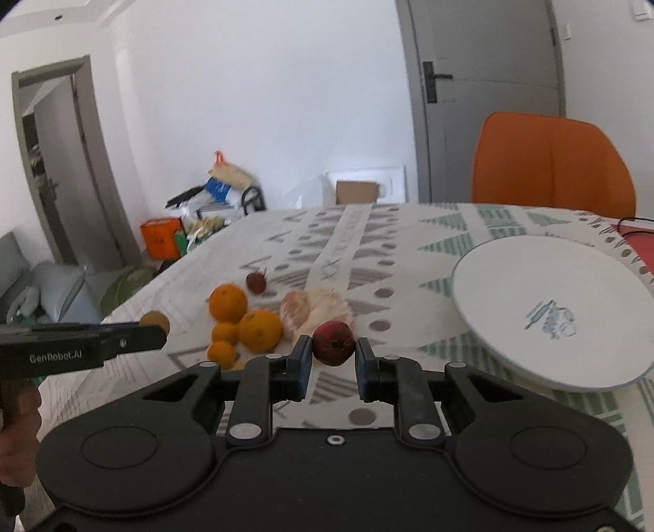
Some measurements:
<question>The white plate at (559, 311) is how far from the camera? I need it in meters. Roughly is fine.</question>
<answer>0.23 meters</answer>
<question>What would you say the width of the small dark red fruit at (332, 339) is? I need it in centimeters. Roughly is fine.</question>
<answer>2 centimeters</answer>
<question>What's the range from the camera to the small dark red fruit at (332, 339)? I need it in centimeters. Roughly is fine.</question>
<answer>13 centimeters</answer>
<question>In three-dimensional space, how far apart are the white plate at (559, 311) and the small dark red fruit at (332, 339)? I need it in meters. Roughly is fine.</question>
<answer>0.23 meters</answer>
